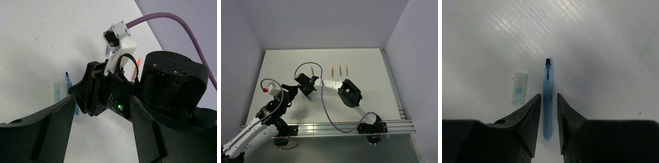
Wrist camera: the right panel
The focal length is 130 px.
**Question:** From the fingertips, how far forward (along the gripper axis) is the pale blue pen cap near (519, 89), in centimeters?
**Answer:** 1.2 cm.

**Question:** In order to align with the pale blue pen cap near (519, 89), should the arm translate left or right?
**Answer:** Left.

